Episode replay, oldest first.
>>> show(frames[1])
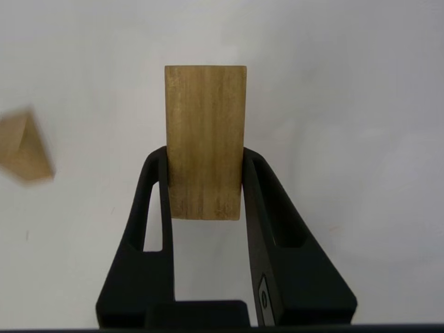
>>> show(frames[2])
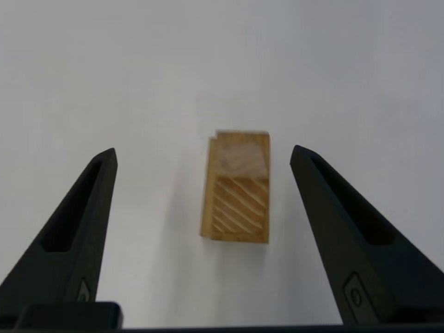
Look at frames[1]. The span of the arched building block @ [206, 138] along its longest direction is 58 millimeters.
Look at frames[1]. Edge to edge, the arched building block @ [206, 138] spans 28 millimeters.
